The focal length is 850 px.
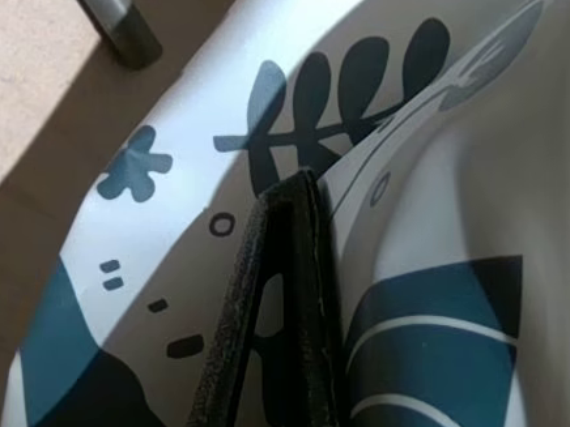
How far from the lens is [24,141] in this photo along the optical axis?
0.196m

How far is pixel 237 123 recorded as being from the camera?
149 mm

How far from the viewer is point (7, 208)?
7.59 inches

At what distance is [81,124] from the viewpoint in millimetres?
205
